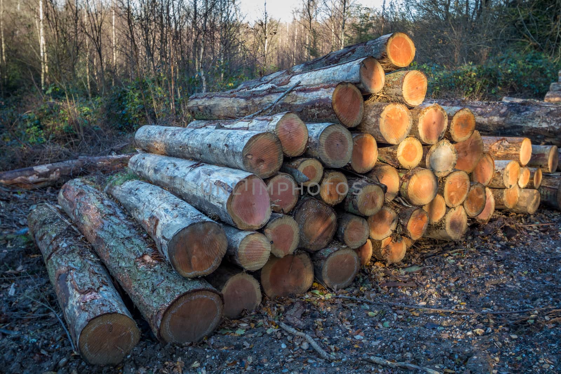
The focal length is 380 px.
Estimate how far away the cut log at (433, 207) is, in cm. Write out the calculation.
Endpoints: (439, 194), (429, 223)
Physical size ≈ 38.0 cm
Size in the image = √((439 - 429)² + (223 - 194)²) = 31 px
Depth = focal length × physical size / size in the image = 380 × 38.0 / 31 = 465.8 cm
